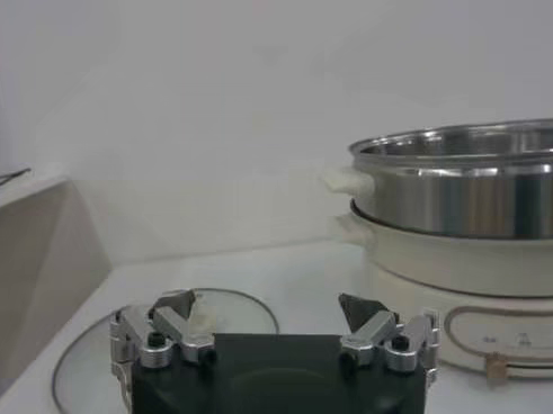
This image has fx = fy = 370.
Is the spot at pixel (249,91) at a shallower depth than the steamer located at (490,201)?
No.
